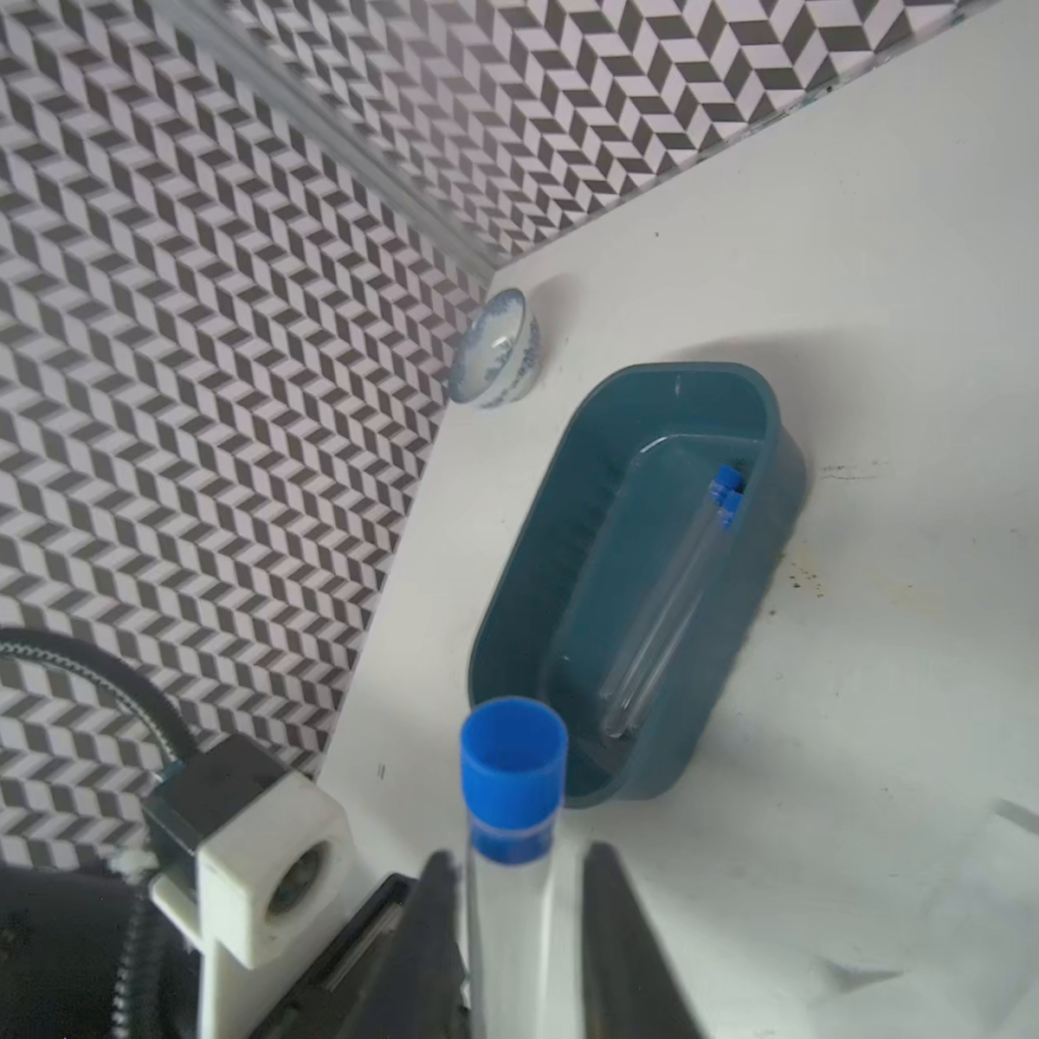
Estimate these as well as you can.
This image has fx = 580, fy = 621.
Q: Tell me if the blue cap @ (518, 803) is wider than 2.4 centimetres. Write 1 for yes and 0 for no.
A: 0
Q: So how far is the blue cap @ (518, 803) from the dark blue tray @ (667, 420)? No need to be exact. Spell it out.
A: thirty-seven centimetres
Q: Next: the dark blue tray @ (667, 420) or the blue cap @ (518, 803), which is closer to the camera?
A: the blue cap
